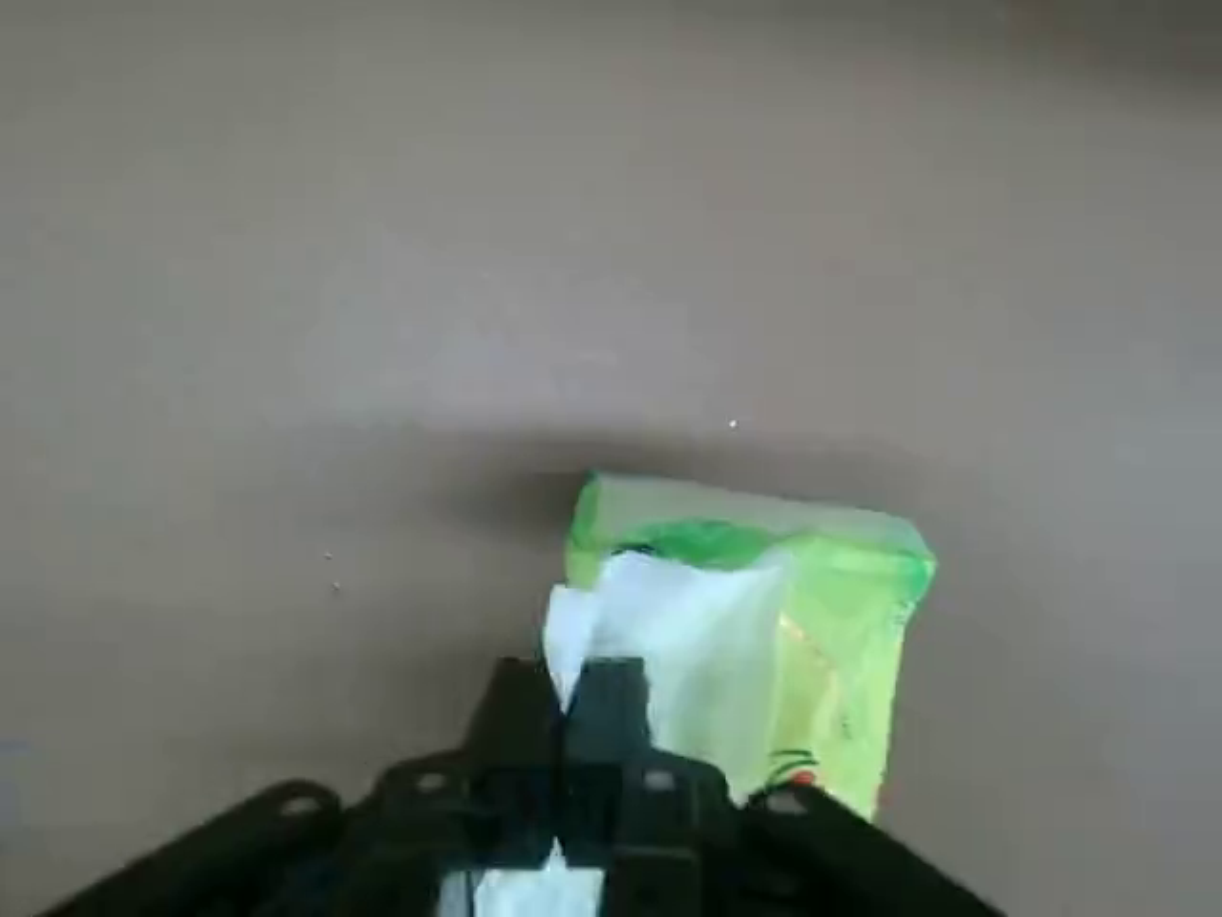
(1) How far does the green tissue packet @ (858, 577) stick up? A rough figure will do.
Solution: About 3 inches.
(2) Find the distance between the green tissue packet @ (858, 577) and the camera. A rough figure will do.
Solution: About 7 inches.
